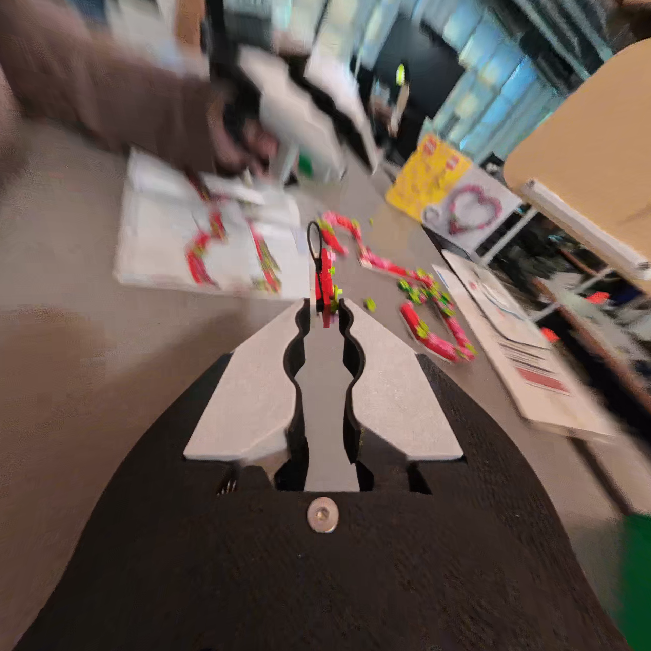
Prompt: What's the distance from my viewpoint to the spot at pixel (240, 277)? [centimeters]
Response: 23.1 cm

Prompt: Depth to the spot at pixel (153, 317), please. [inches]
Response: 6.8 in

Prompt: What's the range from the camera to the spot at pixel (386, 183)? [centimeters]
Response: 71.1 cm

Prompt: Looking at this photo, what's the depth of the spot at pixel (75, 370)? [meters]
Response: 0.135 m

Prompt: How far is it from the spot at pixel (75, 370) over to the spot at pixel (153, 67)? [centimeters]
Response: 24.2 cm

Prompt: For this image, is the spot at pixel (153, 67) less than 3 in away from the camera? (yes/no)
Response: No

